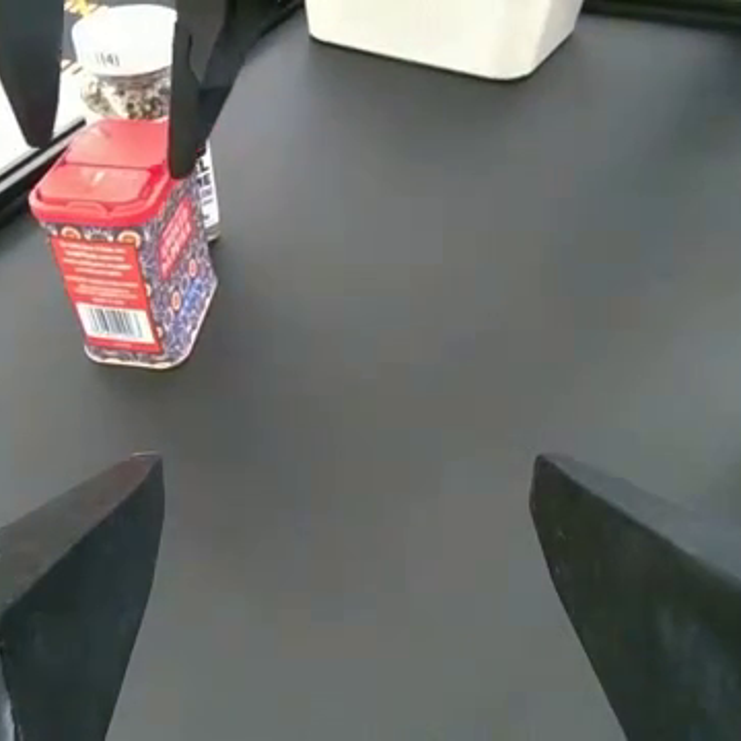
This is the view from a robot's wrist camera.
If a horizontal line sweeps down the photo from its top edge, which would it touch first, the round white lid or the red-lidded jar?
the round white lid
If y increases upward from the bottom of the image, is the y of the red-lidded jar minus the y of the round white lid positive or negative?
negative
Pulling the round white lid toward the side edge of the photo it's farthest from: right or left?
right
Would turning the camera right reduce the error in centring the red-lidded jar?
no
